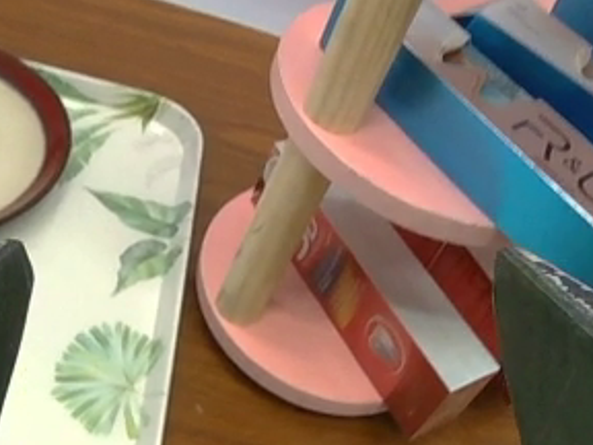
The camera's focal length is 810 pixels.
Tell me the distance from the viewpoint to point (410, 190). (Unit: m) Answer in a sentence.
The camera sees point (410, 190) at a depth of 0.368 meters.
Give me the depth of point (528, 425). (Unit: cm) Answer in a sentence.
The range from the camera to point (528, 425) is 13.2 centimeters.
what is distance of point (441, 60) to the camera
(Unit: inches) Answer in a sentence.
The distance from the camera to point (441, 60) is 14.8 inches.
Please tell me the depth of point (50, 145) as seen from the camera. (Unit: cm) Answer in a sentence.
Point (50, 145) lies at roughly 54.8 centimeters from the camera.
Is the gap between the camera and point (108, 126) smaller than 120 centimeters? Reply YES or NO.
YES.
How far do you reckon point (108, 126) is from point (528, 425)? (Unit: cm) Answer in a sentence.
Point (108, 126) and point (528, 425) sit about 51.5 centimeters from each other.
